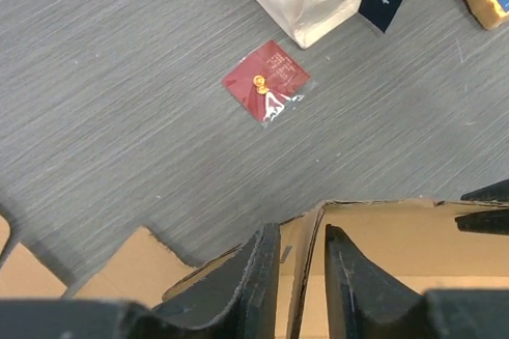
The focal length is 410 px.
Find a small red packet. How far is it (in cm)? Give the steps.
Location: (265, 81)
Edge pixels: (243, 106), (293, 59)
Size in the image = √((293 - 243)² + (106 - 59)²) = 69 px
Real size ≈ 7.0 cm
Depth = focal length · real size / size in the image = 410 · 7.0 / 69 = 41.6 cm
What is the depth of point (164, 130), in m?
0.389
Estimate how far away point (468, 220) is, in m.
0.157
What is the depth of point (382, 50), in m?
0.426
